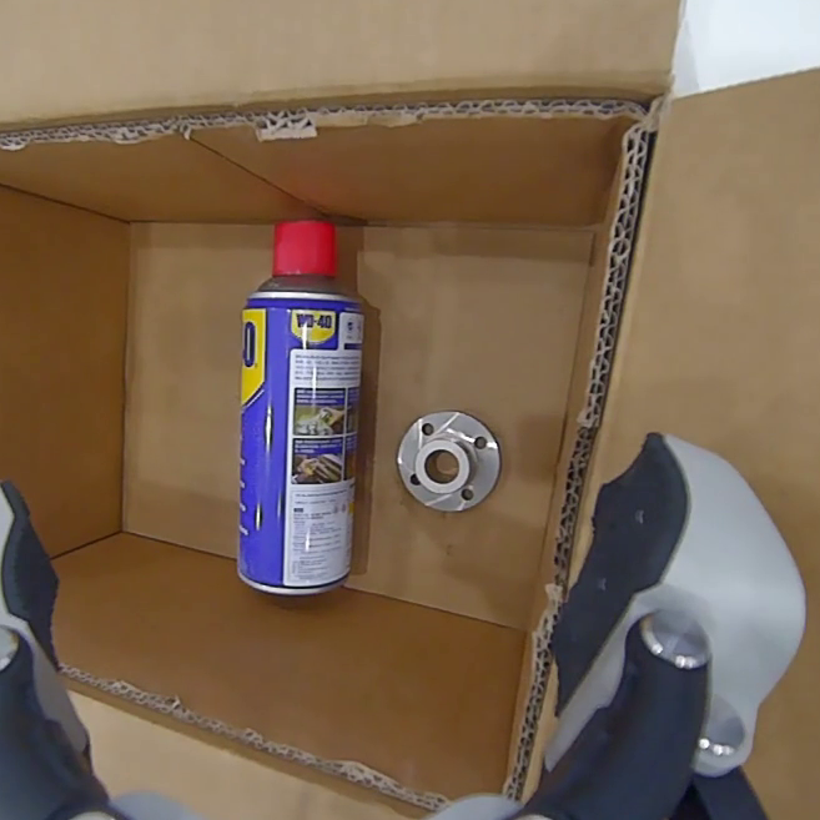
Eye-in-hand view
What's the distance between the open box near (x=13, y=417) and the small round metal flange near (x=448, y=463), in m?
It comes to 0.246 meters.

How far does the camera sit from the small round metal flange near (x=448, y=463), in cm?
Roughly 33.5 centimeters from the viewpoint.

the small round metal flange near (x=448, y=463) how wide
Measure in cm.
Just about 5.9 centimeters.

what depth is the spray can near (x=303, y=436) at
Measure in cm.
Estimated at 30.4 centimeters.

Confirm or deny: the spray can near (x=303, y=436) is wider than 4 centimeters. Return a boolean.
True

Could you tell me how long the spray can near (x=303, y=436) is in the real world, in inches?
Around 7.6 inches, longest side.

